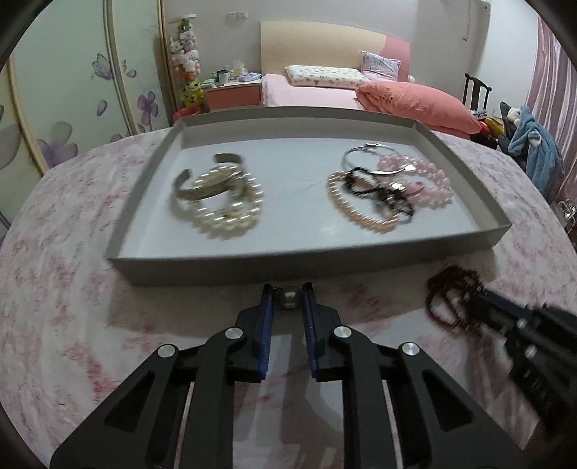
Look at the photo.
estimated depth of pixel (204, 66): 1.494 meters
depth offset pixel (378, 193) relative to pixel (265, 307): 0.083 meters
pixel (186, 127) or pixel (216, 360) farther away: pixel (186, 127)
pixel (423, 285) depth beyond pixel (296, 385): 0.036 meters
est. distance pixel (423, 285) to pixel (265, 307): 0.112 meters
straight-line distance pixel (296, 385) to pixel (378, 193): 0.159 meters
